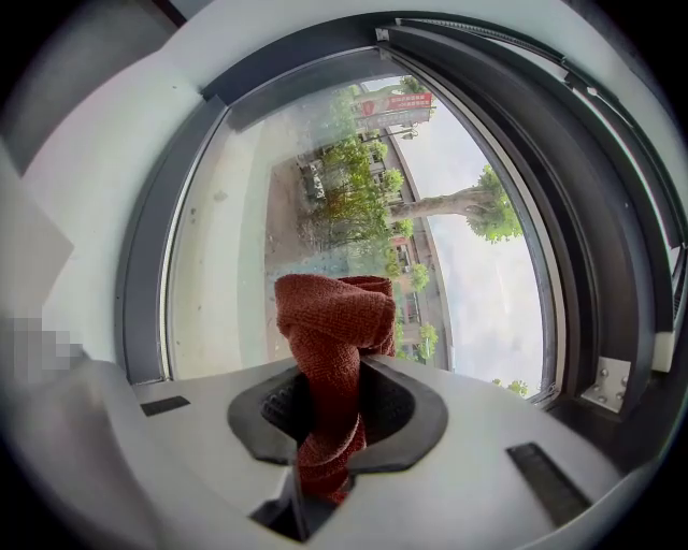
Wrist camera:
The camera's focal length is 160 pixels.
- Say the depth of the cloth near 332,323. In cm, please.
- approx. 7.8 cm
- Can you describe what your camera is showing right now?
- A rust-red cloth is held in my gripper in front of a dark-framed window, with trees, a building and a cloudy sky outside.
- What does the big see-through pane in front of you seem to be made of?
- It seems to be made of clear glass.
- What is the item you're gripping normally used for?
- It is normally used for wiping and cleaning surfaces.
- Can you tell if the spot at pixel 329,358 is more than 4 cm away from the camera? (Y/N)
- Y
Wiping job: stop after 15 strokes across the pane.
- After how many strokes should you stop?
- 15 strokes
